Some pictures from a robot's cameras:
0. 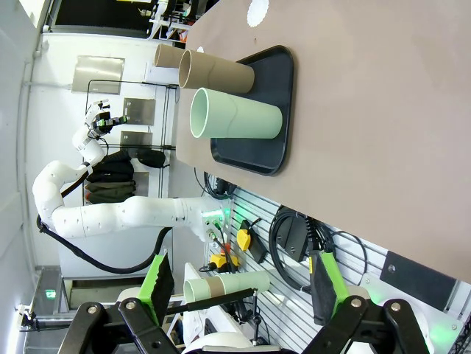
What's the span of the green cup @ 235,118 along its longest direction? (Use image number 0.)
17.7cm.

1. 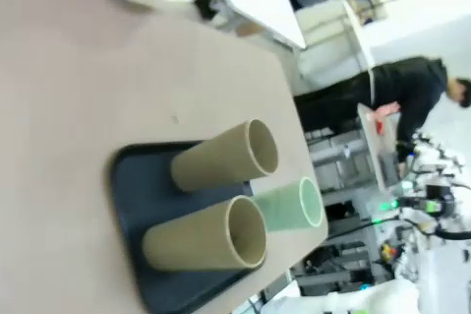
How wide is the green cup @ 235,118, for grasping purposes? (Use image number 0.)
7.4cm.

